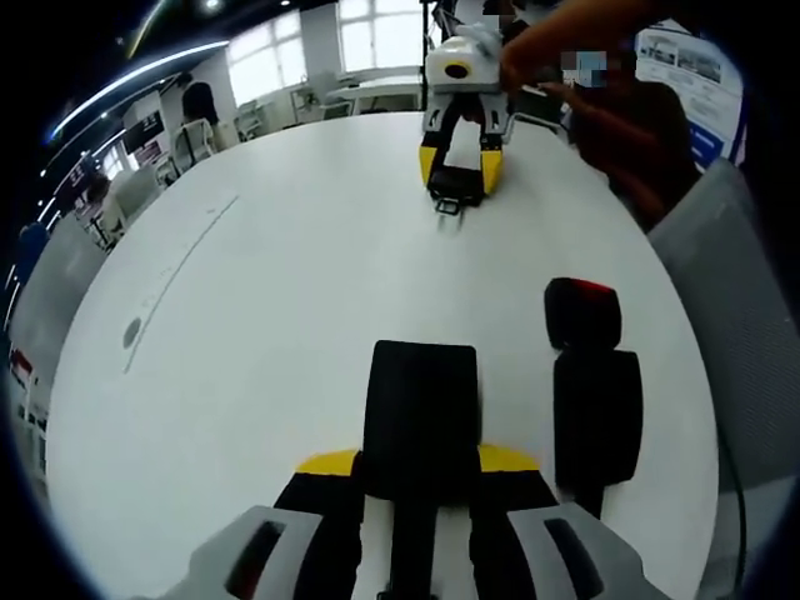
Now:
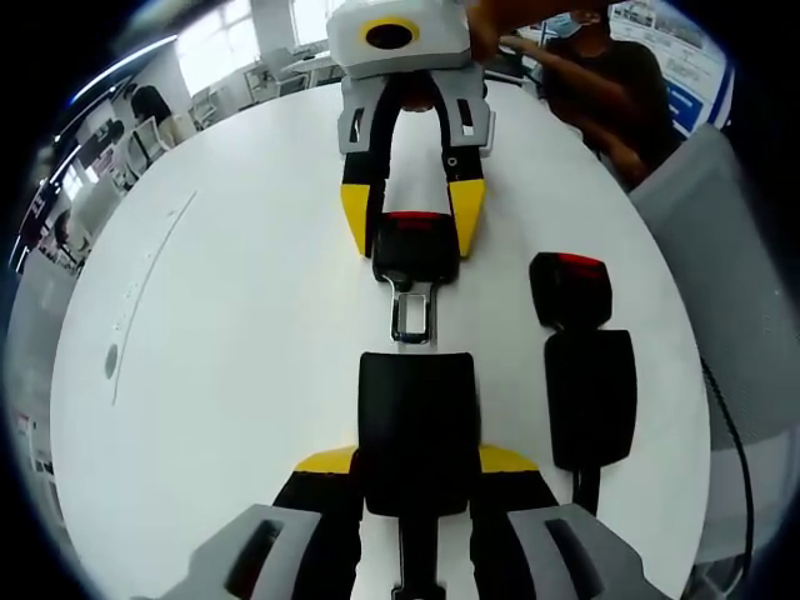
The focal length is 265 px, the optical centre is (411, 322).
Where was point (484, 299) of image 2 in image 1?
[499, 318]
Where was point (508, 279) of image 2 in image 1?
[523, 302]
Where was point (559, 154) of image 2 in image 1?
[583, 193]
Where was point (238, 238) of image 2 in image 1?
[273, 239]
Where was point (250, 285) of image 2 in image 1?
[280, 282]
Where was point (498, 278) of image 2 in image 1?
[514, 300]
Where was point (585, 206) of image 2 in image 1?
[604, 243]
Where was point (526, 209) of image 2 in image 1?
[547, 241]
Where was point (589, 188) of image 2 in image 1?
[609, 226]
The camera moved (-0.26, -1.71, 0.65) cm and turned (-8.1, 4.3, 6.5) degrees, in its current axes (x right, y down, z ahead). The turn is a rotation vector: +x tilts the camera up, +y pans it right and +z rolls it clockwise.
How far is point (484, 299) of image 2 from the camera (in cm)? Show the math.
Same point in image 1: (499, 318)
Lens distortion: small
With the camera's turn undone = (499, 318) rotated by (8.1, -4.3, -6.5) degrees = (475, 272)
Parallax in y = 272 − 299 = -27 px
Pixels from centre = 272 − 322 = -50 px
Depth = (focal length × move down − pixels from centre × move ahead) ÷ parallax = (265 × (-1.71) − (-50) × 0.65) ÷ (-27) = (-453.15 − (-32.5)) ÷ (-27) = -420.65 ÷ (-27) = 15.6 cm
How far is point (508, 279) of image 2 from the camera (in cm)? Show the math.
Same point in image 1: (523, 302)
Lens distortion: small
With the camera's turn undone = (523, 302) rotated by (8.1, -4.3, -6.5) degrees = (498, 253)
Parallax in y = 253 − 279 = -26 px
Pixels from centre = 253 − 322 = -69 px
Depth = (focal length × move down − pixels from centre × move ahead) ÷ parallax = (265 × (-1.71) − (-69) × 0.65) ÷ (-26) = (-453.15 − (-44.85)) ÷ (-26) = -408.3 ÷ (-26) = 15.7 cm
